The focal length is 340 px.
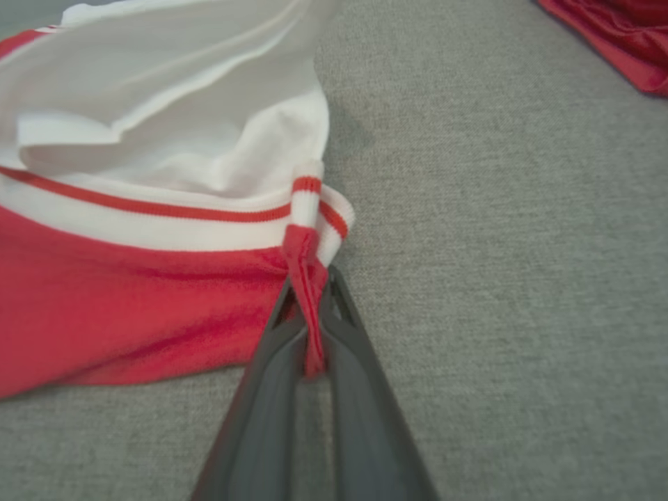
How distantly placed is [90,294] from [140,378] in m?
0.033

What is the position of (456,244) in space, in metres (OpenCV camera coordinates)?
(0.038, -0.002, 0.111)

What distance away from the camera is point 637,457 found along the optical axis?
0.083m

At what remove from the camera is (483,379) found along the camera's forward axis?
9.2 cm

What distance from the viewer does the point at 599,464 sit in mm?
83

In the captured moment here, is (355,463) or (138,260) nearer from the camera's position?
(355,463)

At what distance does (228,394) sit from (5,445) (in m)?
0.068

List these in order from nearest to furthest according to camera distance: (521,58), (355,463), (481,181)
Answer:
(355,463)
(481,181)
(521,58)

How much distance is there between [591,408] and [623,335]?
0.075ft

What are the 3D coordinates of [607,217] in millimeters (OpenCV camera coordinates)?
(86, -10, 114)

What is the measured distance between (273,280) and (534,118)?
4.67 inches

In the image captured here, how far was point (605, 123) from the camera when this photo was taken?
0.445 ft

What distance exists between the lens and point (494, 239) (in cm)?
11.1

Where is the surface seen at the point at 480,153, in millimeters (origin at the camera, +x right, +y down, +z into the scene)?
(53, -35, 129)

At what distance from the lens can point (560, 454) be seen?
84 mm

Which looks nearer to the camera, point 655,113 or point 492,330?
point 492,330

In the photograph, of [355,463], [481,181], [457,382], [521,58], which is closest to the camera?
[355,463]

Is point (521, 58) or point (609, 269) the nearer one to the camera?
point (609, 269)

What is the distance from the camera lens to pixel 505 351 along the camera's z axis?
0.312 ft

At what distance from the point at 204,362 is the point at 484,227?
95 mm

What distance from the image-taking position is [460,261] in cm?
10.8

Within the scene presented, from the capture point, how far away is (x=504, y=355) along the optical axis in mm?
95

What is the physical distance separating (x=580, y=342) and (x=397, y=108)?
0.104 m
